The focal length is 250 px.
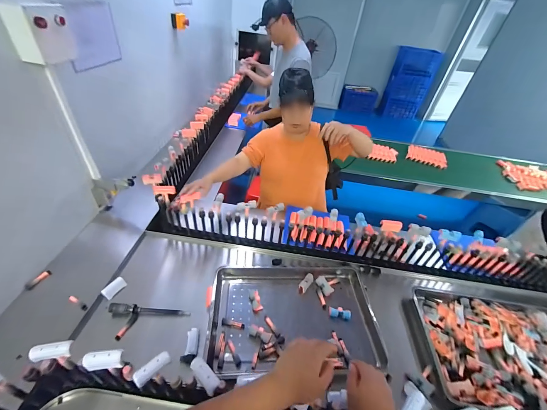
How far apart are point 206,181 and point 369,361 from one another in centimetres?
90.6

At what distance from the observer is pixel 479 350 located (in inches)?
35.50

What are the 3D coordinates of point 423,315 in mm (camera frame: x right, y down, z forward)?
(583, 428, 969)

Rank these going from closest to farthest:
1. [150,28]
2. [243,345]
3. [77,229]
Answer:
[243,345] → [77,229] → [150,28]

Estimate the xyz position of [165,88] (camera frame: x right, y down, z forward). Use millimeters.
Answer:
(-725, -784, 1684)

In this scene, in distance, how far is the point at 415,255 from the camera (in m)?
1.107

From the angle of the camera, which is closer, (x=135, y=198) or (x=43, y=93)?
(x=43, y=93)

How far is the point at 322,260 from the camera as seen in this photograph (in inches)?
47.58

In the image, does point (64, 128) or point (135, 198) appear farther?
point (135, 198)

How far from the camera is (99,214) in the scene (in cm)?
122.3

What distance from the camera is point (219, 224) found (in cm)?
109.9

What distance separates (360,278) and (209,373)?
2.311ft

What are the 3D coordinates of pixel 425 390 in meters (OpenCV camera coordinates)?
(0.475, 0.581, 0.783)

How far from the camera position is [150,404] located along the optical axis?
2.319 ft

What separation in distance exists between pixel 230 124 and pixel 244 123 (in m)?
0.120

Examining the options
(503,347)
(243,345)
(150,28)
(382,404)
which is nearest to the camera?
(382,404)

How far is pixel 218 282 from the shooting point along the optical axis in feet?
3.224

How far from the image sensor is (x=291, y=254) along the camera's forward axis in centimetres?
117.9

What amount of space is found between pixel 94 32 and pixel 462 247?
1.795 metres

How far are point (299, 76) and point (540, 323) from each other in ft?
4.708

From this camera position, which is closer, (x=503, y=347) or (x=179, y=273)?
(x=503, y=347)

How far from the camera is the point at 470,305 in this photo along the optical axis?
100.8 centimetres

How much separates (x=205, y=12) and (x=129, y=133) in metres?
1.447
